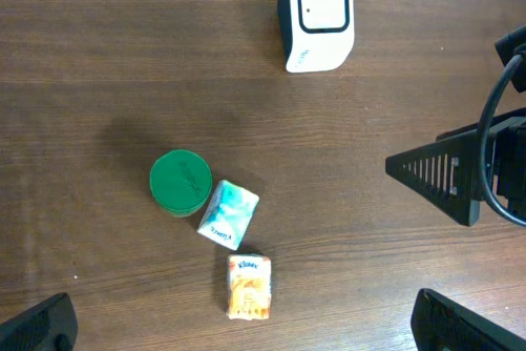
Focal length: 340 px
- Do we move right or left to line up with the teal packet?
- Left
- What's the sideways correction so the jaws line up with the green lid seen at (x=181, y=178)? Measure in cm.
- 6.9 cm left
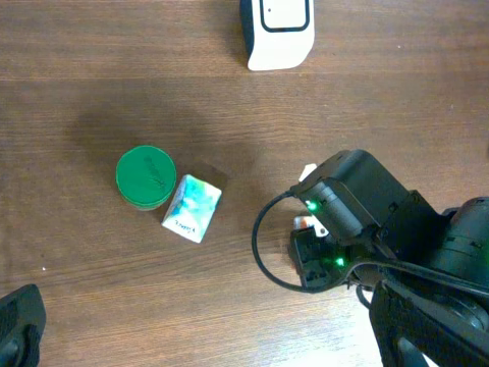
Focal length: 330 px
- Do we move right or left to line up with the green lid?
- Left
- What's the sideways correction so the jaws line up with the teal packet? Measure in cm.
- 2.2 cm left
